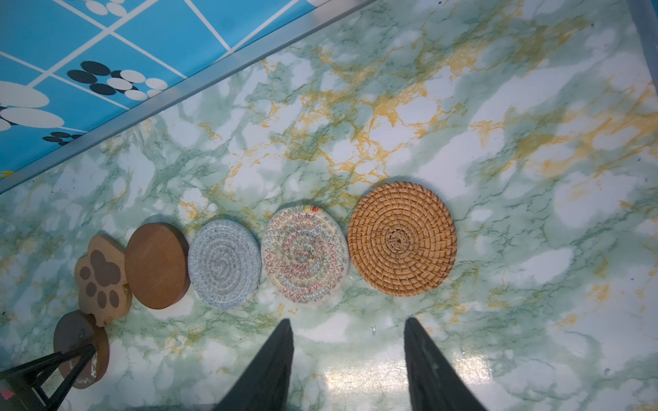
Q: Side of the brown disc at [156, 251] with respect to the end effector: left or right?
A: Left.
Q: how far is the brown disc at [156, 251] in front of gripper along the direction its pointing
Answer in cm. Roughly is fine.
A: 17 centimeters.
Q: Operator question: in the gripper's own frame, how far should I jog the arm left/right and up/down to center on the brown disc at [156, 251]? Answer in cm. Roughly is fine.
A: 24 centimeters to the left; 10 centimeters down.
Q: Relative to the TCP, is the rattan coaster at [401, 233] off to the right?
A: Yes.
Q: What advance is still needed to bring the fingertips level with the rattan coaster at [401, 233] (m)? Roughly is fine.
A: 0.13 meters.
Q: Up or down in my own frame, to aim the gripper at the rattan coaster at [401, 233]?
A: Down.
